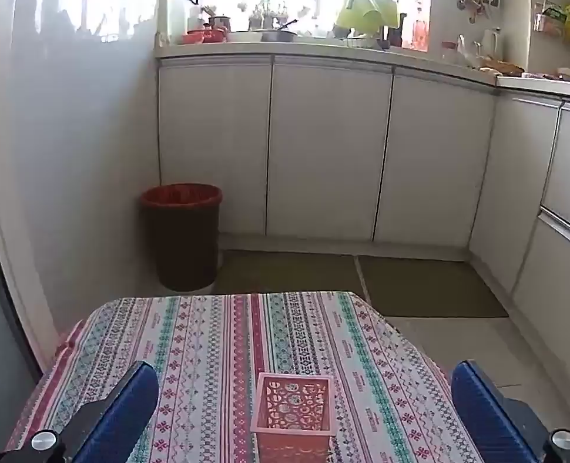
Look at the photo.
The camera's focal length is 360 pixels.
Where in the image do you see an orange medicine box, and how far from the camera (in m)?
Can't see any orange medicine box.
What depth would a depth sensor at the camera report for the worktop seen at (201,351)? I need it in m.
0.521 meters.
